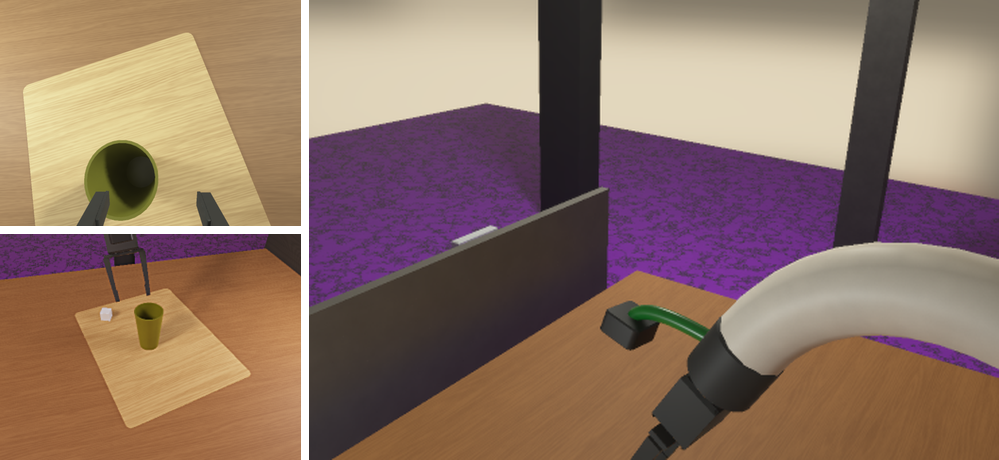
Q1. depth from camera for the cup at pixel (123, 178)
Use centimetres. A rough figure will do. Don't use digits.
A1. twenty-six centimetres

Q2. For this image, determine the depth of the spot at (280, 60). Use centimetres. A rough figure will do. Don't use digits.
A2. thirty centimetres

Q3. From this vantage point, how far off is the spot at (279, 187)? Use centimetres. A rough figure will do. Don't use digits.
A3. twenty-five centimetres

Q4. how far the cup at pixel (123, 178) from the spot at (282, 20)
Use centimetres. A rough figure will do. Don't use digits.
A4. thirty-seven centimetres

